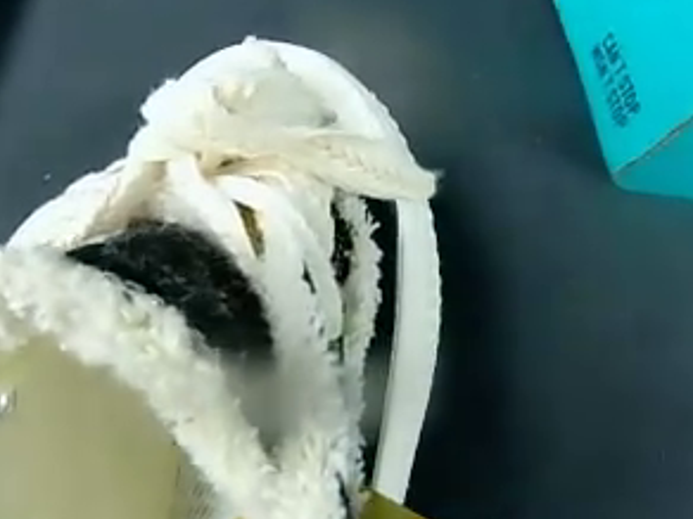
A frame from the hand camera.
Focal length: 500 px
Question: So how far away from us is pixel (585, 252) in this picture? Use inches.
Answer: 8.4 in, roughly.

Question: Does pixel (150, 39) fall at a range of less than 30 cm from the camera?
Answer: yes

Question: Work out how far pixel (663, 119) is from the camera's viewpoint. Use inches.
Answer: 6.9 in from the camera.

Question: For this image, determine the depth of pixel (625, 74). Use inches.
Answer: That's 7.8 in.

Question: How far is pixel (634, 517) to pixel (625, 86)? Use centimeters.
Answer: Looks like 20.1 cm.

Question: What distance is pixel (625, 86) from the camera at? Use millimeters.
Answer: The camera is 199 mm from pixel (625, 86).

